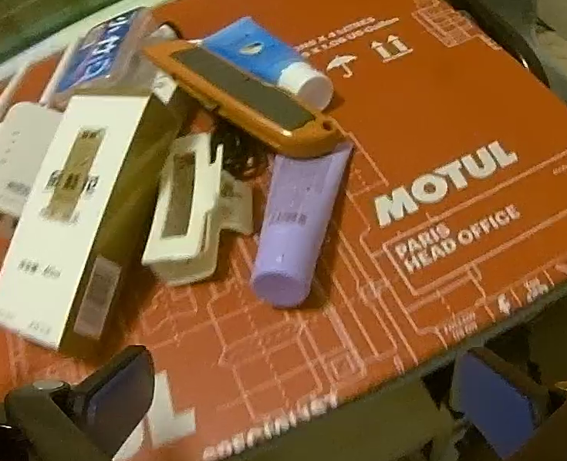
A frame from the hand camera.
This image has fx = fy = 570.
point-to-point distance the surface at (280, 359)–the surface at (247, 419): 3.4 centimetres
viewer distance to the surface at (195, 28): 45.8 centimetres
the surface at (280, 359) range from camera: 27.3 centimetres
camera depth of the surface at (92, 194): 28.7 centimetres
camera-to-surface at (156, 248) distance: 29.3 centimetres
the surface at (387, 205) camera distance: 31.1 centimetres
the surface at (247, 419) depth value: 25.8 centimetres
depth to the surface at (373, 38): 40.0 centimetres
